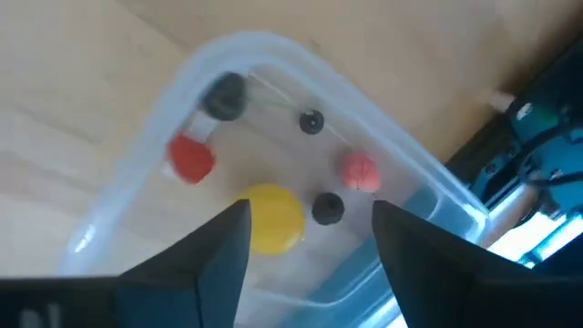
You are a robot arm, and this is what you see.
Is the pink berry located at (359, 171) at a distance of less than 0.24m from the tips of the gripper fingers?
Yes.
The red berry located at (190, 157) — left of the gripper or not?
Yes.
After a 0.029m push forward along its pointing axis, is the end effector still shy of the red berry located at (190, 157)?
Yes.
